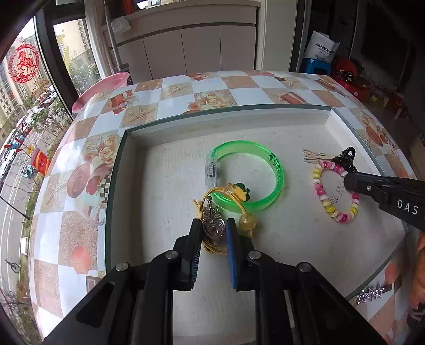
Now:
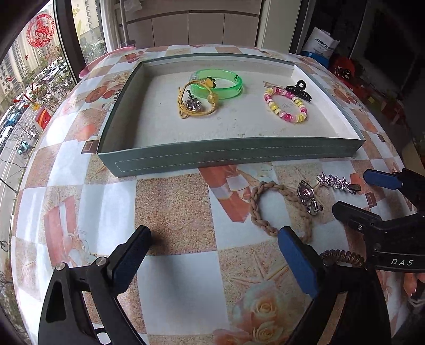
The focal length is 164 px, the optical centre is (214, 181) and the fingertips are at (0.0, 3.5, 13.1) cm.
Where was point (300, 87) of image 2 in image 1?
[348, 156]
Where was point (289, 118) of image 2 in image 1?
[345, 220]
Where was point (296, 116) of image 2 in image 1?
[351, 213]
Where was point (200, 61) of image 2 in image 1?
[211, 122]
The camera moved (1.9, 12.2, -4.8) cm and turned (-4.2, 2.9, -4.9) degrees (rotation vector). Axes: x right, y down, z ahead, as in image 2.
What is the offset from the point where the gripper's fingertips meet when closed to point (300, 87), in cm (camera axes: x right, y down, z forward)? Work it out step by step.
Match in image 1: (348, 156)
Lens distortion: too large to triangulate
Depth by eye ≈ 20.3 cm
Right of the camera ≈ 13.7 cm
Down from the camera ≈ -14.9 cm
From the fingertips = (right, down, depth) − fingertips = (13.7, -14.9, 20.3) − (0.0, 3.5, 13.1) = (13.7, -18.4, 7.2) cm
Between the fingers? no
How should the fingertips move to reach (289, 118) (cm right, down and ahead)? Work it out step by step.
Match in image 1: (345, 220)
Lens distortion: too large to triangulate
Depth by eye ≈ 17.5 cm
Right of the camera ≈ 9.1 cm
Down from the camera ≈ -7.7 cm
From the fingertips = (right, down, depth) − fingertips = (9.1, -7.7, 17.5) − (0.0, 3.5, 13.1) = (9.1, -11.2, 4.4) cm
Between the fingers? no
